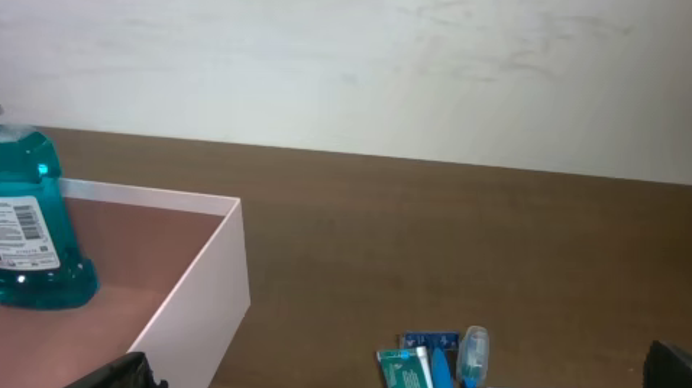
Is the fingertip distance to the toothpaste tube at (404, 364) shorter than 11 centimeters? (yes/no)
No

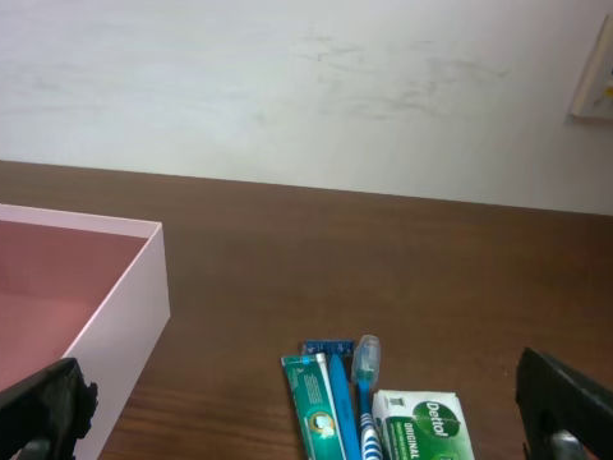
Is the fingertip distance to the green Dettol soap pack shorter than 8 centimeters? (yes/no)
No

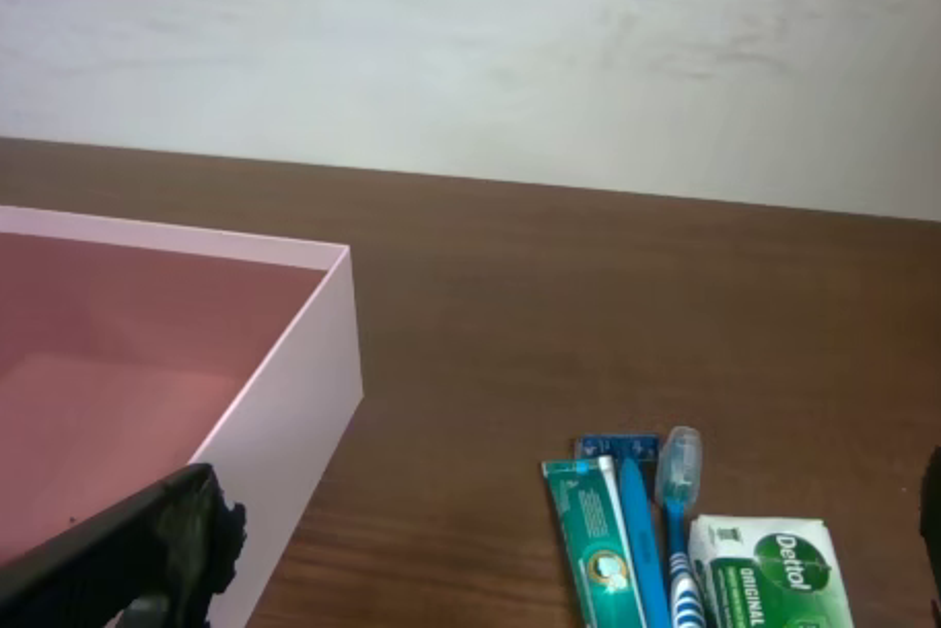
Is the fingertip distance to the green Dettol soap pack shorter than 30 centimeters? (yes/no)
Yes

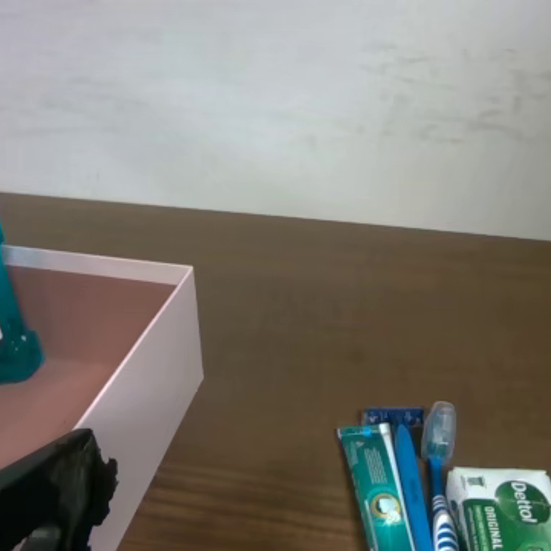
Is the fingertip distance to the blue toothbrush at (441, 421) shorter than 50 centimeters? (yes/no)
Yes

